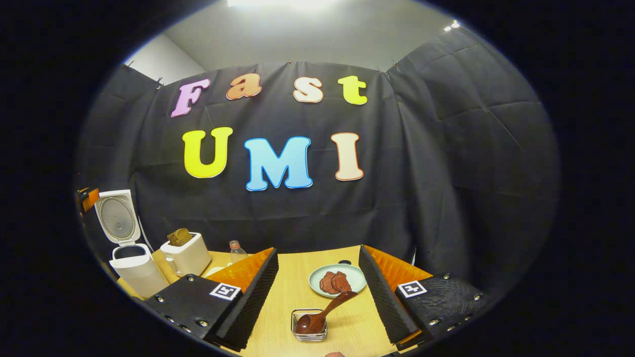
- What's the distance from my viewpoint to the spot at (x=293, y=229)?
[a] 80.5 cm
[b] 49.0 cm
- [a] 80.5 cm
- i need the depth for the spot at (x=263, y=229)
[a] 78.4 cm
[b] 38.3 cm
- [a] 78.4 cm
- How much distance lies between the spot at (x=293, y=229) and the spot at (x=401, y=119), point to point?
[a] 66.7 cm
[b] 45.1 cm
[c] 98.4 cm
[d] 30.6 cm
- [c] 98.4 cm
